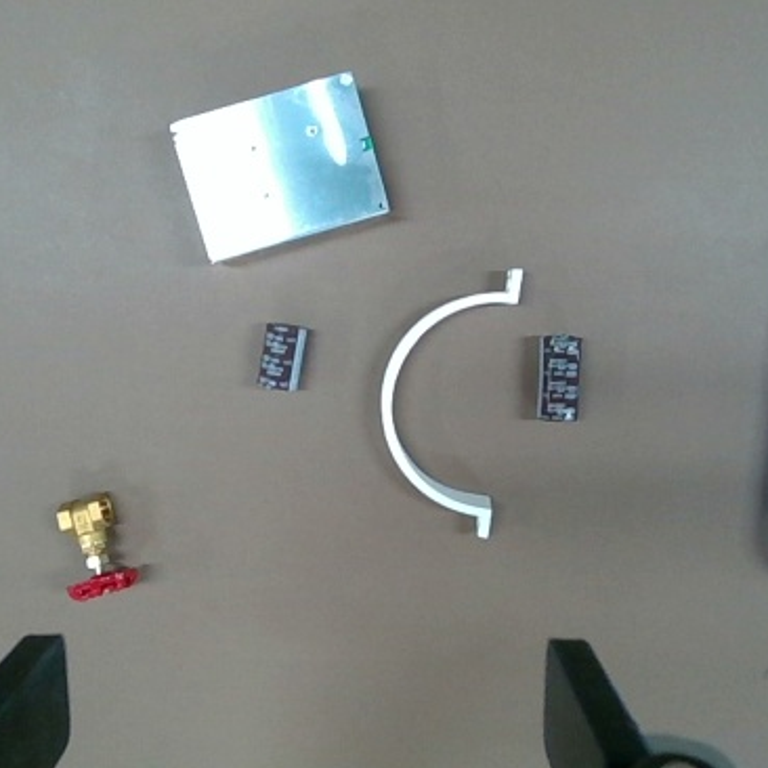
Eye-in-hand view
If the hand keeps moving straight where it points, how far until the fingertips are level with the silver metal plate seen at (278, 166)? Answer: 16.2 inches
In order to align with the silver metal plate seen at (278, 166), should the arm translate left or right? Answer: Left
